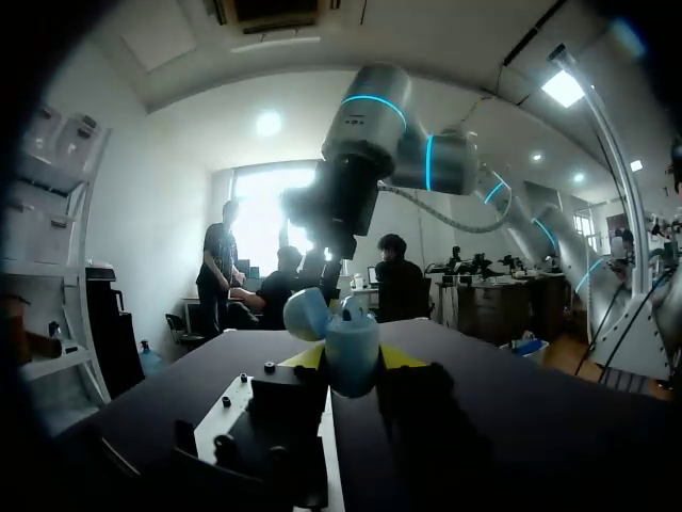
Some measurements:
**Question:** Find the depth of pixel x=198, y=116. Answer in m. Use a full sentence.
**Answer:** The distance from the camera to pixel x=198, y=116 is 1.51 m.

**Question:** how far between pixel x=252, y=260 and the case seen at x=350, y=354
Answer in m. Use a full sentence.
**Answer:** Taking depth into account, pixel x=252, y=260 and the case seen at x=350, y=354 are 2.84 m apart.

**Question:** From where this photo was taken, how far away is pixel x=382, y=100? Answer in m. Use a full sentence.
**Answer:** Looking through the camera, pixel x=382, y=100 is about 0.22 m away.

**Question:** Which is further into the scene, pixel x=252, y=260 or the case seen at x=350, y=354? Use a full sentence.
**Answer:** Out of pixel x=252, y=260 and the case seen at x=350, y=354, the one further from the camera is pixel x=252, y=260.

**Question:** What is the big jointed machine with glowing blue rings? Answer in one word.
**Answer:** Robot

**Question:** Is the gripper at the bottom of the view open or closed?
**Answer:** It is partly open, with a light blue object between its yellow-tipped fingers.

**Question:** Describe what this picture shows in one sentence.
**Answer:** A fisheye view of a lab shows a light blue object between yellow gripper tips over a dark table, with a robot arm overhead and people near a bright window in the background.

